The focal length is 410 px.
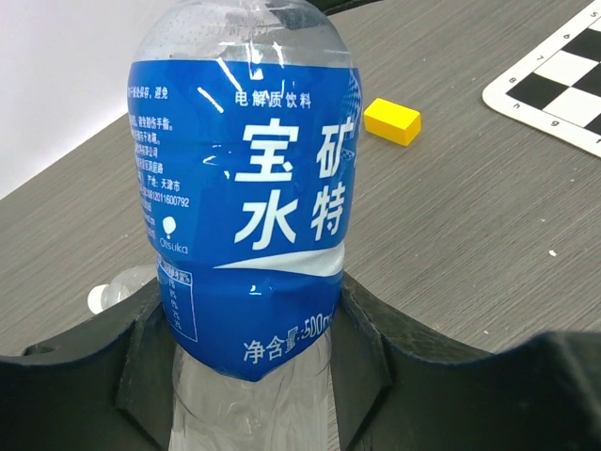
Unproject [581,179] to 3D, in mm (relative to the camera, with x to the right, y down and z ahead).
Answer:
(224, -37, 346)

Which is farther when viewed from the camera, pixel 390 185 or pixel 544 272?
pixel 390 185

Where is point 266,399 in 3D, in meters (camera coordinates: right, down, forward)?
(-0.009, 0.047, 0.108)

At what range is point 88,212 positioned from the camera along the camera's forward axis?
0.496m

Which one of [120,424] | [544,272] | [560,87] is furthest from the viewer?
[560,87]

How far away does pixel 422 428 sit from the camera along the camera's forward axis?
2.58 inches

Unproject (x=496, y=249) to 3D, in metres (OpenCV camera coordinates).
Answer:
(0.152, 0.019, 0.334)

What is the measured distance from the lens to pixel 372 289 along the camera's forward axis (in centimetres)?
34.3

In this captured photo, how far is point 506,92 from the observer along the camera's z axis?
1.350 feet

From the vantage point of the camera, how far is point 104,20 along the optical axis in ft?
1.703

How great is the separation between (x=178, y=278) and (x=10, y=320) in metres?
0.472

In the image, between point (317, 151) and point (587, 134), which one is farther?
point (587, 134)

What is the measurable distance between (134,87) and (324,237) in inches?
2.11

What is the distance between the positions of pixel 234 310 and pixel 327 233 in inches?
1.07

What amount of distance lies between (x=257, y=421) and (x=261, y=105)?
83 millimetres

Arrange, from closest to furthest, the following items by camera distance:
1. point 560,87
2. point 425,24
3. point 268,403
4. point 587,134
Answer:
point 268,403, point 587,134, point 560,87, point 425,24

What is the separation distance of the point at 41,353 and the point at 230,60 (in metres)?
0.063

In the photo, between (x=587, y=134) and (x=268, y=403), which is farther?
(x=587, y=134)

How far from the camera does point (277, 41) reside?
0.267ft

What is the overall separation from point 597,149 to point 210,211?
38.2cm

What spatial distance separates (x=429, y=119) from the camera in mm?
423

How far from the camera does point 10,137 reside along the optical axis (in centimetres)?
54.5

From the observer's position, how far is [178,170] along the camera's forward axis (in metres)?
0.081
